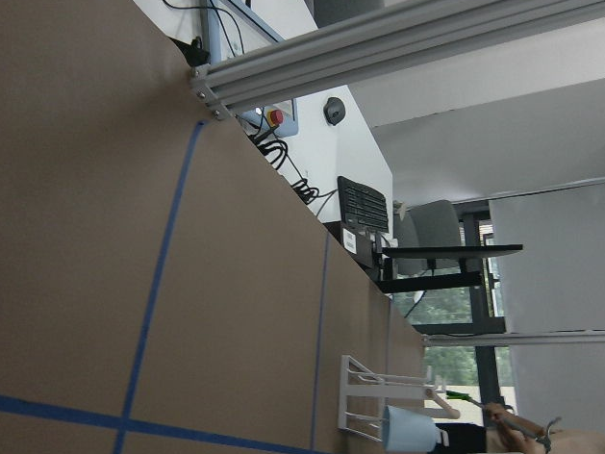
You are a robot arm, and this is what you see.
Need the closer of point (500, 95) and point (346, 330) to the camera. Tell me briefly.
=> point (346, 330)
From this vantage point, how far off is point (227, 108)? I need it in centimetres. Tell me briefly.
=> 55.8 centimeters.
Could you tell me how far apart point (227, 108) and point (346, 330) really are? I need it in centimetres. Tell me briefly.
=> About 43.6 centimeters apart.
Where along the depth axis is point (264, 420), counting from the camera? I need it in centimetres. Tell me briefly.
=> 54.8 centimeters from the camera.
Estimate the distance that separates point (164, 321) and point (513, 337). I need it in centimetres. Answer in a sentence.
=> The distance is about 124.2 centimeters.
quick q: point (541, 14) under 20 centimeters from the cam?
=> no
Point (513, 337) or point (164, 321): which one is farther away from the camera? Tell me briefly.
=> Farther: point (513, 337)
